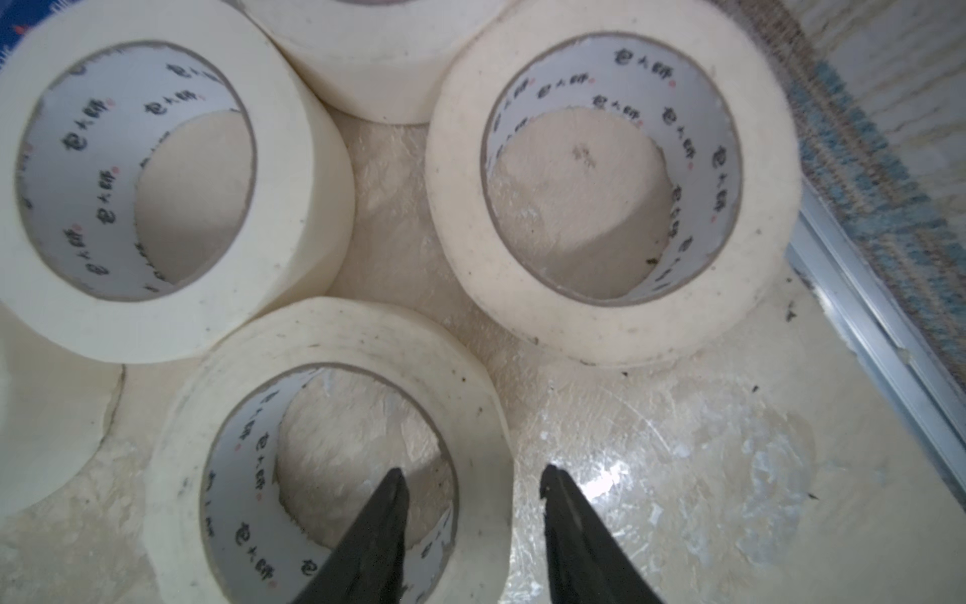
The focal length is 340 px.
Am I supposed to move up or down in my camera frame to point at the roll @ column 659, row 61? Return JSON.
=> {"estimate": "up"}
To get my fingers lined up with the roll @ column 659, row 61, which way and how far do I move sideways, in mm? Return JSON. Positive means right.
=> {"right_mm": 59}
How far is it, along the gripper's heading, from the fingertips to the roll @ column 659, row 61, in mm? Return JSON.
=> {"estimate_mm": 70}
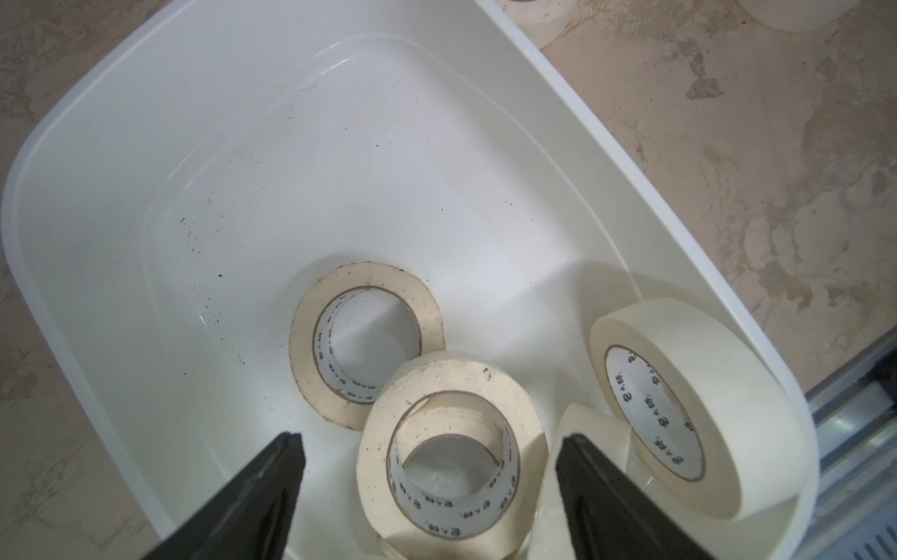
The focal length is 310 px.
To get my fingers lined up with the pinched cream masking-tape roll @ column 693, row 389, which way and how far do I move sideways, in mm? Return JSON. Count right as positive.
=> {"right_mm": 126}
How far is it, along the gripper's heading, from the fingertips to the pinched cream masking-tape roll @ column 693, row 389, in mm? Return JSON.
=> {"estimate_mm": 50}
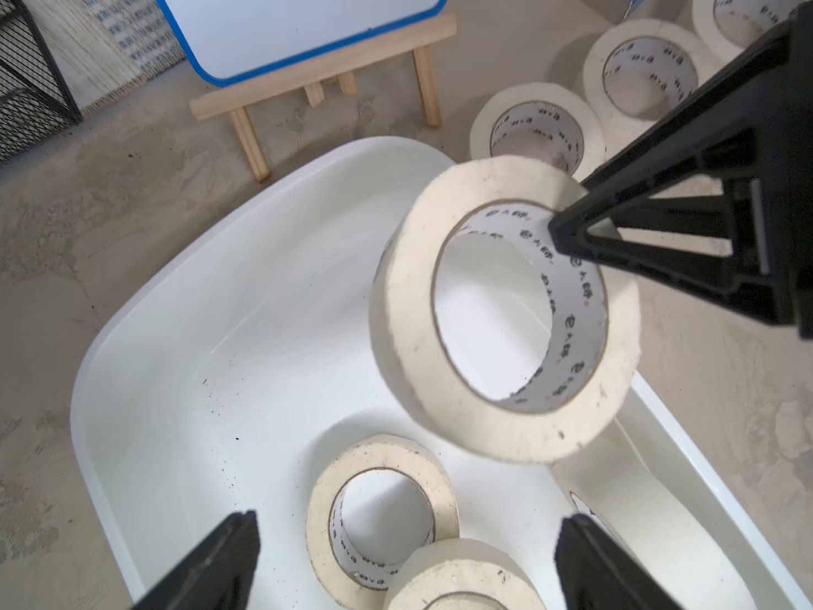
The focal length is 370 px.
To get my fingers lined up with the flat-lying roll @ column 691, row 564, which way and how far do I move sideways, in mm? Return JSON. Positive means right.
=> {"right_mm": 152}
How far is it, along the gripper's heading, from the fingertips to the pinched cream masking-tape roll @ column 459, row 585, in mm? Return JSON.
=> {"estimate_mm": 77}
